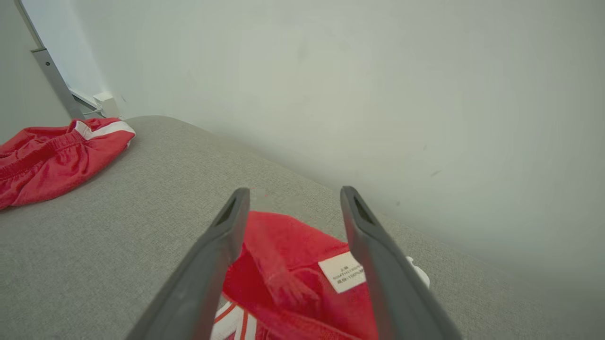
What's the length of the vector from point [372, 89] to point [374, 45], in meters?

0.059 m

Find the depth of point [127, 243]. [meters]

0.240 m

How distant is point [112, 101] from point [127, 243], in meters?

0.734 m

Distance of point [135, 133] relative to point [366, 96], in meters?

0.406 m

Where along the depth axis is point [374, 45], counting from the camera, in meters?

0.313 m

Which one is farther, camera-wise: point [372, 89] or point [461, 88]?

Point [372, 89]

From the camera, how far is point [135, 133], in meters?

0.412 m

